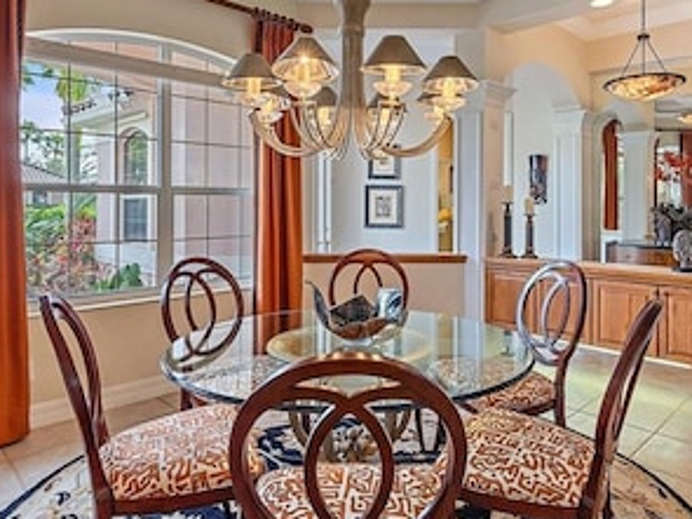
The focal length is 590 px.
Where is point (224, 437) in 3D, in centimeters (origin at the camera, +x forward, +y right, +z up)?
(208, -40, -59)

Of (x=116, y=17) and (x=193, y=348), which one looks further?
(x=116, y=17)

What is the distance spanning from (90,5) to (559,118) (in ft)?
16.3

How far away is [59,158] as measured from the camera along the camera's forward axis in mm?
3664

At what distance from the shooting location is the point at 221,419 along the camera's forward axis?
2228 mm

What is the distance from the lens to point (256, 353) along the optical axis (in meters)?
2.46

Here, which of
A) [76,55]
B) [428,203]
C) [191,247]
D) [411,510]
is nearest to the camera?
[411,510]

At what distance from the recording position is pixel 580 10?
159 inches

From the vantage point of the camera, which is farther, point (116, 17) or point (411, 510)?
point (116, 17)

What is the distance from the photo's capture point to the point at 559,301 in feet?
15.8

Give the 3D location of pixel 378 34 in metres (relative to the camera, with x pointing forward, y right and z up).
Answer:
(4.81, 0.29, 1.94)

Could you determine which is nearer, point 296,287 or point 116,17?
point 116,17

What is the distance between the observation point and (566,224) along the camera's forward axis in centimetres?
669

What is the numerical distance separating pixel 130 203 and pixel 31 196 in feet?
1.99

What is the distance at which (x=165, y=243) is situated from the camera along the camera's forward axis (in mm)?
4169

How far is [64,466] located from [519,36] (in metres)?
4.58

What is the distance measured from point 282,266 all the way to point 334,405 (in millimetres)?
3195

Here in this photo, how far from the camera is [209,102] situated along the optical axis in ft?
14.2

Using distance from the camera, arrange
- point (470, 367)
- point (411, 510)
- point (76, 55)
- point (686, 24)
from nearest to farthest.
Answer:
point (411, 510), point (470, 367), point (76, 55), point (686, 24)

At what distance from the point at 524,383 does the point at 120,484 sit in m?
1.62

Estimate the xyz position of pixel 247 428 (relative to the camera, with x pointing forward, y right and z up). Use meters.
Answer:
(1.27, -0.20, -0.34)

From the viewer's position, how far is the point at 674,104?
7591 mm

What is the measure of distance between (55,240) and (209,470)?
92.3 inches
